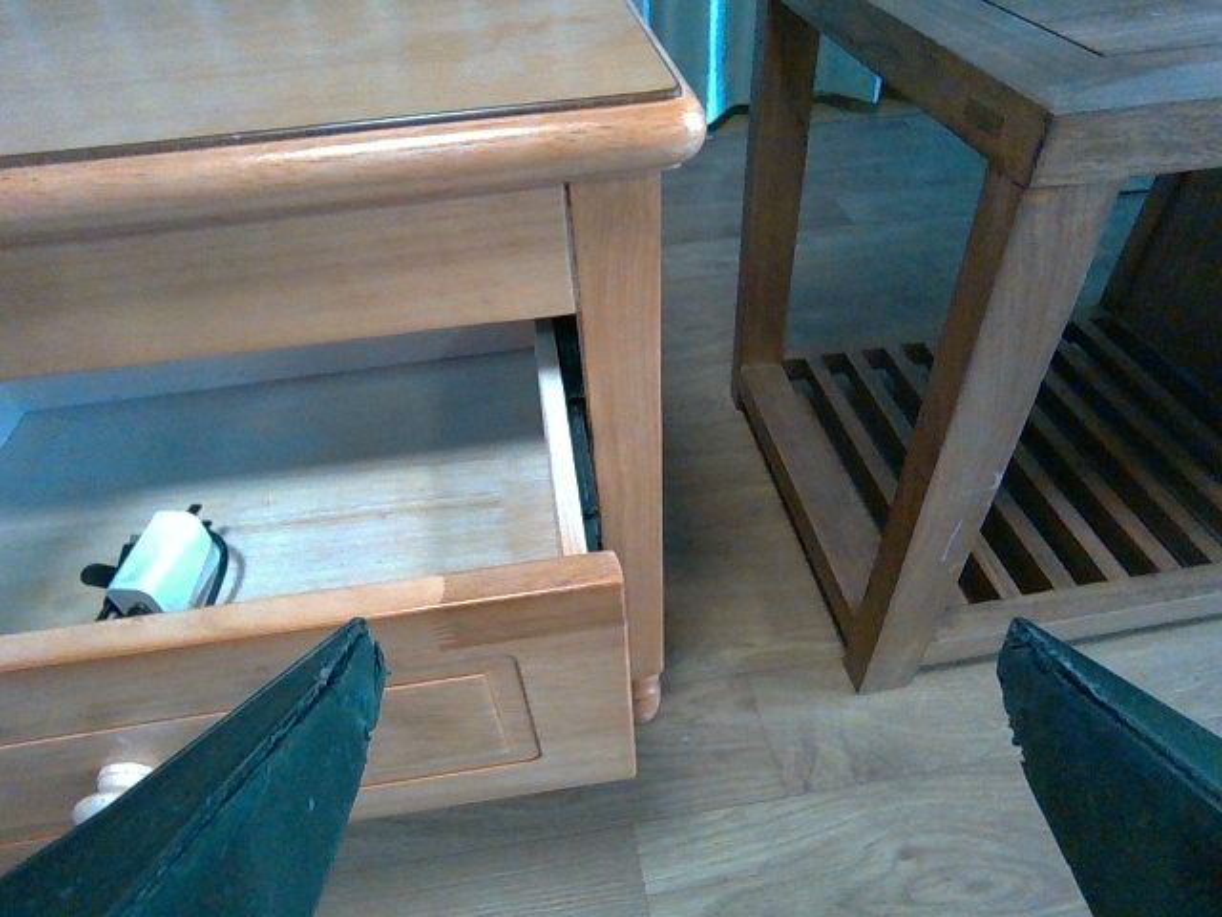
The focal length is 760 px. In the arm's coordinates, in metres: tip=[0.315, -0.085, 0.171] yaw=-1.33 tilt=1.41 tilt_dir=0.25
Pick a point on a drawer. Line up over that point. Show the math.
Drawer: pixel (401, 497)
Where the gripper would land: below the picture
Gap right in the picture ≈ -0.136 m
Gap up in the picture ≈ 0.247 m
Picture right, in the arm's axes = (cos(yaw), sin(yaw)) = (cos(-1.33), sin(-1.33)) = (0.238, -0.971)
Picture up, in the arm's axes = (-sin(yaw), cos(yaw)) = (0.971, 0.238)
Move = gap right × picture right + gap up × picture up = -0.136 × (0.238, -0.971) + 0.247 × (0.971, 0.238) = (0.207, 0.191) m
New position = tip + move = (0.315, -0.085) + (0.207, 0.191) = (0.522, 0.106) m
Length of the move = √(0.207² + 0.191²) = 0.282 m
Lined up already (within 0.02 m)? 0.282 ≥ 0.02, so no
